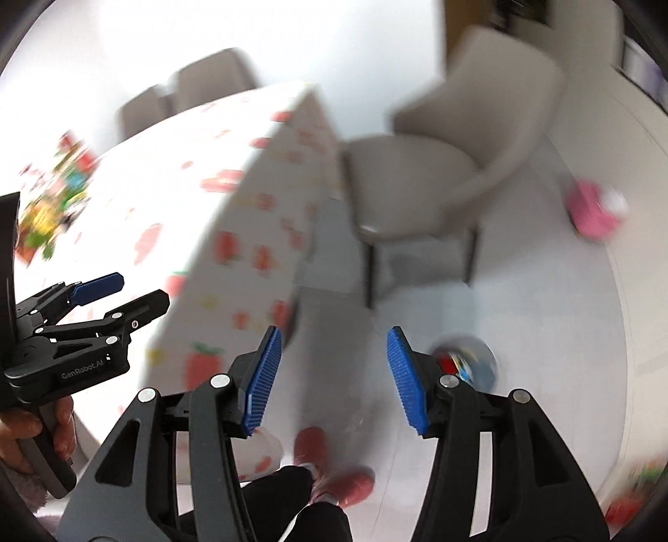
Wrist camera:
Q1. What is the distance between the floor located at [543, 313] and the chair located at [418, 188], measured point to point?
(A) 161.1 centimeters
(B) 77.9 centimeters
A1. B

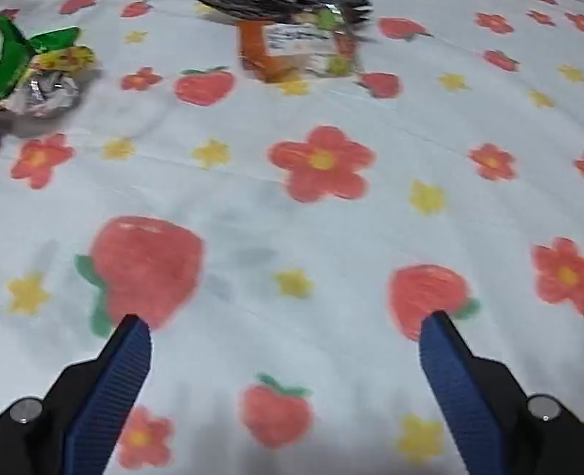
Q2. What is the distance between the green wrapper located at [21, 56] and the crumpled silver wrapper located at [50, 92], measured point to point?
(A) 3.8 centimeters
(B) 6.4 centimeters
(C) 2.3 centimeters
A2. A

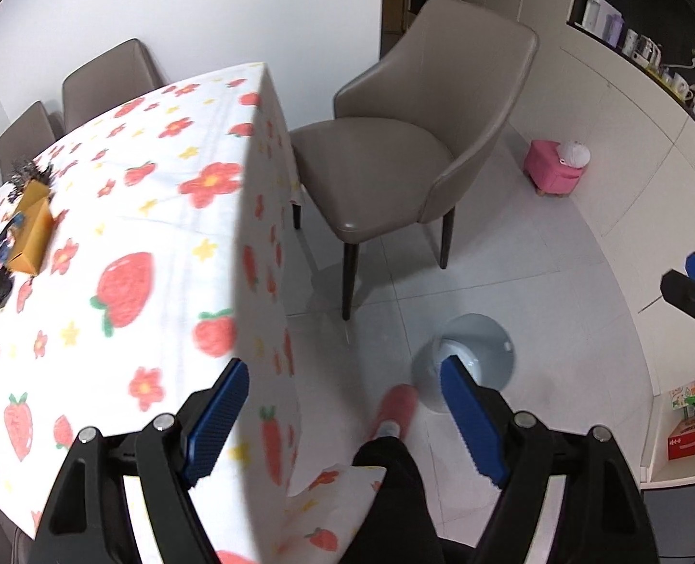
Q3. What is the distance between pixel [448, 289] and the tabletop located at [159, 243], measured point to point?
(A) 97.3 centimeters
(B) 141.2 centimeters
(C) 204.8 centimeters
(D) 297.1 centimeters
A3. A

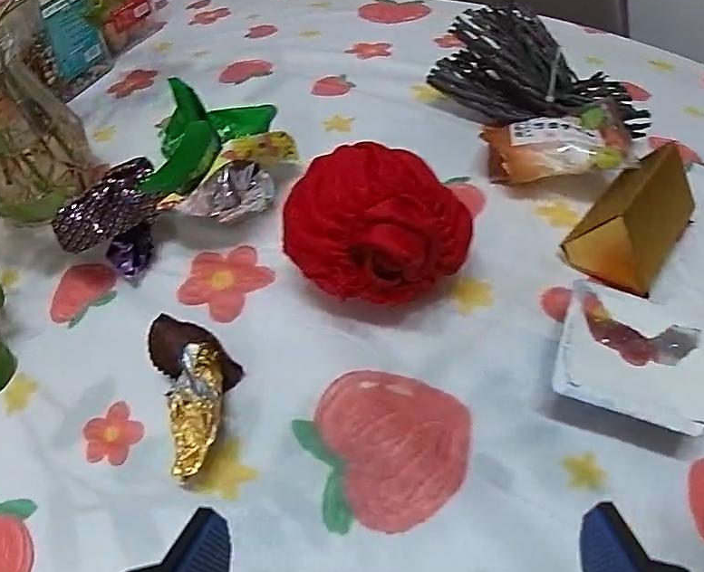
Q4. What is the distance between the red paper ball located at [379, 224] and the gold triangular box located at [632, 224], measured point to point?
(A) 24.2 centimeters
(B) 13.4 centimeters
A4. B

